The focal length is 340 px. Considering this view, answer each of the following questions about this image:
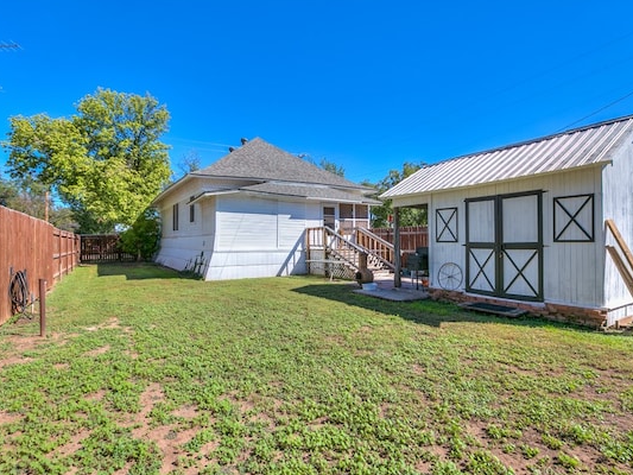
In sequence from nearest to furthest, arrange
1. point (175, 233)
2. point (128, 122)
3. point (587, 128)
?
point (587, 128)
point (175, 233)
point (128, 122)

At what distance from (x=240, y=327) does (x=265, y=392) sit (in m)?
2.62

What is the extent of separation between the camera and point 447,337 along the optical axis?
5.10 m

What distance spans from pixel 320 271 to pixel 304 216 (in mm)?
2485

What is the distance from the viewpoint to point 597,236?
18.2 ft

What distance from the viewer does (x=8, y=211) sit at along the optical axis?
6.37 meters

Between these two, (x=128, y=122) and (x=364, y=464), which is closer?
(x=364, y=464)

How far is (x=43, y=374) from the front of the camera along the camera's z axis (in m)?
3.87

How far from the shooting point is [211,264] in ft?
41.0

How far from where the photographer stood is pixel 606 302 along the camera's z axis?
550 cm

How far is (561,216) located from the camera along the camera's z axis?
19.8ft

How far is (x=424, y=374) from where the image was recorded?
377 centimetres

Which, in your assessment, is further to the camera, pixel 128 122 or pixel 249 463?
pixel 128 122

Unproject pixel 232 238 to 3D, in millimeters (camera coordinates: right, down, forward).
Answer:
(-3193, 21, 12880)

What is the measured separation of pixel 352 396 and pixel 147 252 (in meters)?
22.3

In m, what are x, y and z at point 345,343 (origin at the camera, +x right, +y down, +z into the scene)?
(0.41, 1.54, 4.87)

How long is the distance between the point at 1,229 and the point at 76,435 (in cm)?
498

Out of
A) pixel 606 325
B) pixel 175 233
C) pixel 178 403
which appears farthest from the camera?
pixel 175 233

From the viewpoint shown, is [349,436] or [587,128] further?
[587,128]

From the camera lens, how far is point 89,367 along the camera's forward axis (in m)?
4.07

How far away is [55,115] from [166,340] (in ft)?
88.6

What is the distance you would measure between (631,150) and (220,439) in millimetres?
8364

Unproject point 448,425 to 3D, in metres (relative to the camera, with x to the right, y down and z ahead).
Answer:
(1.08, 1.54, 2.72)
